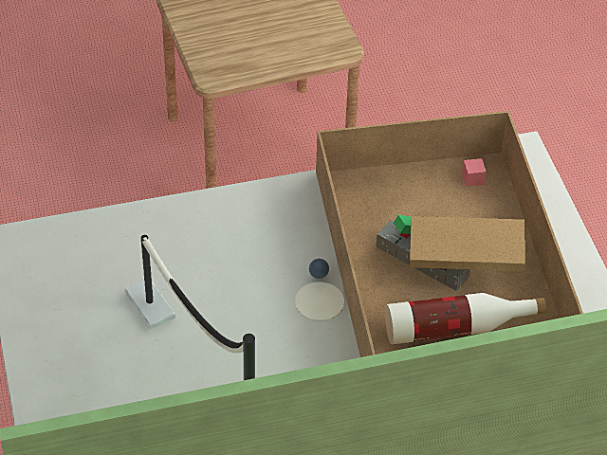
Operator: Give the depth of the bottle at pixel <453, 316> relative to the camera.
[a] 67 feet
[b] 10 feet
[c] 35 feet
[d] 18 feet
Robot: b
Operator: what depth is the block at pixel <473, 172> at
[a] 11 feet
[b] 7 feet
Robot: a
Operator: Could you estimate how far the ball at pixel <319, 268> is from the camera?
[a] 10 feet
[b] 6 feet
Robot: a
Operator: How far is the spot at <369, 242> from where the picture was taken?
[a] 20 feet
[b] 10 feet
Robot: b
